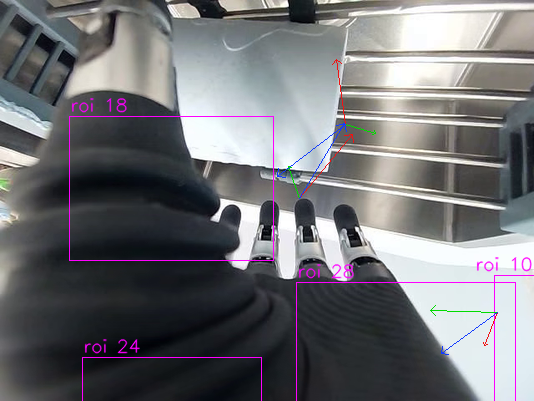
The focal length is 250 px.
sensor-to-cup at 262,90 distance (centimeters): 9.9
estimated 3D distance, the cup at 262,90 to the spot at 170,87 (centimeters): 4.1
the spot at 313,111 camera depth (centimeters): 9.9
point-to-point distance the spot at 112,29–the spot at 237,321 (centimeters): 8.1
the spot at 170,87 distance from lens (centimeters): 7.0
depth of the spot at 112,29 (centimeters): 6.8
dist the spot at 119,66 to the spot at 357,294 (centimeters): 9.3
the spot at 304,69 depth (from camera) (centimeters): 9.8
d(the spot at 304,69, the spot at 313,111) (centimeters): 1.6
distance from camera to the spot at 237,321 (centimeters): 5.1
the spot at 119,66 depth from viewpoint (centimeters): 6.3
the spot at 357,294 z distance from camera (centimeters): 7.9
